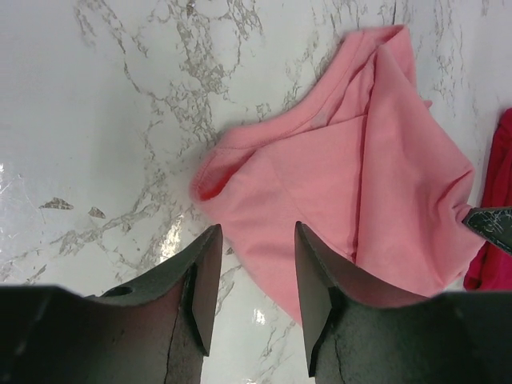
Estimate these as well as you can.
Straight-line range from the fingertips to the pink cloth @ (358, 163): 152 mm.
